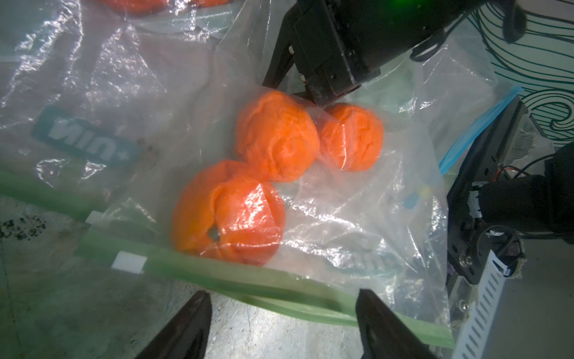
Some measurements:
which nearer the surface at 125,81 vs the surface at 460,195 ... the surface at 125,81
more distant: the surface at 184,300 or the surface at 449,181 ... the surface at 449,181
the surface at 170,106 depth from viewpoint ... 7.0 inches
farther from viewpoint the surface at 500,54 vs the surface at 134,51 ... the surface at 500,54
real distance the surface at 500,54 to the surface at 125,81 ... 23.8 inches
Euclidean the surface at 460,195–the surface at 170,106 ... 14.4 inches
